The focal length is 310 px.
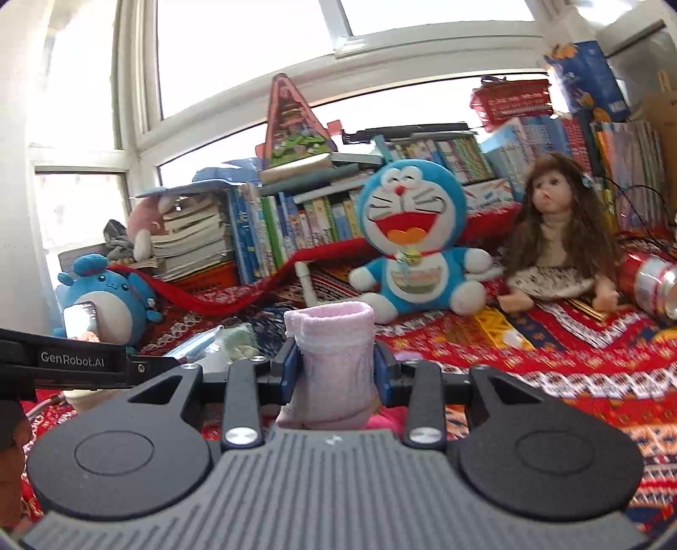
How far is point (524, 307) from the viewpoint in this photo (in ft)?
1.219

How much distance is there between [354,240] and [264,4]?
0.899 meters

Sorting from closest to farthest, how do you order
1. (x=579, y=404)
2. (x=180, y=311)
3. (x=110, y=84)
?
(x=579, y=404), (x=180, y=311), (x=110, y=84)

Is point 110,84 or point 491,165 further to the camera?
point 110,84

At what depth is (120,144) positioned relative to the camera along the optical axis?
0.808 m

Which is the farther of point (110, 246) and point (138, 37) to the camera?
point (138, 37)

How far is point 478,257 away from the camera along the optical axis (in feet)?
1.392

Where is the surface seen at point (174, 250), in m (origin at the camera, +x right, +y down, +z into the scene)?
(-0.355, -0.045, 0.634)

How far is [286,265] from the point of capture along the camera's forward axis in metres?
0.616

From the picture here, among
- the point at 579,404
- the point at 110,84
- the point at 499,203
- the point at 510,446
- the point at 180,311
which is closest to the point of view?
the point at 510,446

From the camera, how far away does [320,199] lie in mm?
652

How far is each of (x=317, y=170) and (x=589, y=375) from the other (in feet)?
1.964

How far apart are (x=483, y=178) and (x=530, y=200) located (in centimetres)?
22.9

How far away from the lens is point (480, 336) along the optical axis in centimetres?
35.2

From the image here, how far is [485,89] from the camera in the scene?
22.90 inches

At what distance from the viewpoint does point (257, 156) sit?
29.22 inches

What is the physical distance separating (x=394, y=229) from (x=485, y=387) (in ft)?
1.282

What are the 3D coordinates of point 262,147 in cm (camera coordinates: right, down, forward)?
(-17.9, -30.2, 72.2)

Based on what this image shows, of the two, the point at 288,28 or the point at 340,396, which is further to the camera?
the point at 288,28

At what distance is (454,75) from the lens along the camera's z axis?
2.325 feet

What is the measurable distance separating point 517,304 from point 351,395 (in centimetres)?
35.4

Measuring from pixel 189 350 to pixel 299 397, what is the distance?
33.1 cm

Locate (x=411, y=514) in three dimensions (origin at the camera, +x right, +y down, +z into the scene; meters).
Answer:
(0.012, 0.037, 0.036)
